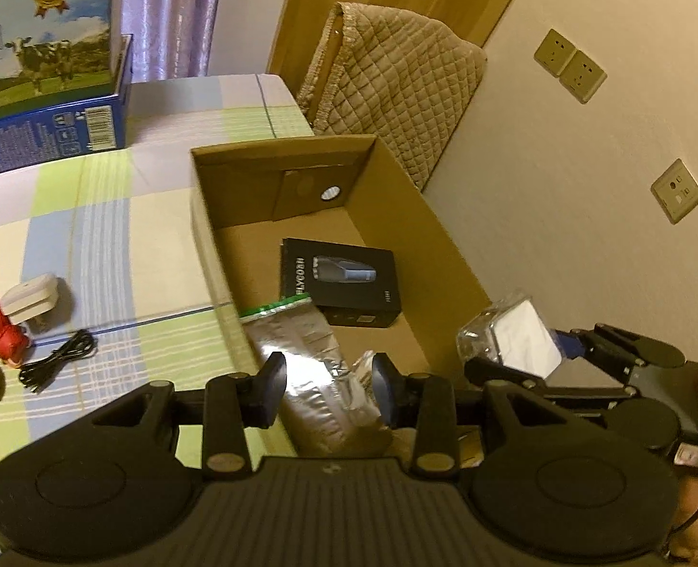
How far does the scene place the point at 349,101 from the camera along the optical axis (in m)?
0.64

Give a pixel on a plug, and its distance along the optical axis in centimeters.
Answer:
(28,296), 22.8 centimeters

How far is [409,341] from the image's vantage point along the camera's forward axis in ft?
1.34

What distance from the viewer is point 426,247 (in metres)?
0.36

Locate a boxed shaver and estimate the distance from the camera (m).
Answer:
[341,281], 0.361 m

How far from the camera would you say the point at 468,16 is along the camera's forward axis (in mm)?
588

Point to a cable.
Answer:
[58, 360]

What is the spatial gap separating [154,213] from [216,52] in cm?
100.1

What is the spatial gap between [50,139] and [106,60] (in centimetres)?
13.8

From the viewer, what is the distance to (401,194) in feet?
1.21

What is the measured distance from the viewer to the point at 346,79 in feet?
1.96

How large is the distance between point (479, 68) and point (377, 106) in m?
0.28

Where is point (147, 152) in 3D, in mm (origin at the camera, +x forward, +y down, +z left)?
(410, -179, 273)

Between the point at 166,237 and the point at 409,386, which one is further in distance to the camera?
the point at 166,237

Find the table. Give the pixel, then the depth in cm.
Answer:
[115,237], 34.1 cm

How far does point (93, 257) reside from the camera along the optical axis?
32.1cm

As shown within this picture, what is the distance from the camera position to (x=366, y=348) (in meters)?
0.39

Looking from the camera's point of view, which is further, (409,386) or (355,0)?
(355,0)

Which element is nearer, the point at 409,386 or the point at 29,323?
the point at 409,386

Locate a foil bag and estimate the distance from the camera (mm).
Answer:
[307,353], 300 mm

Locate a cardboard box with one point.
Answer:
(404,195)

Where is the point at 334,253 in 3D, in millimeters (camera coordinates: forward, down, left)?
(372, -31, 15)

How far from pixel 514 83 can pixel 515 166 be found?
19.4cm
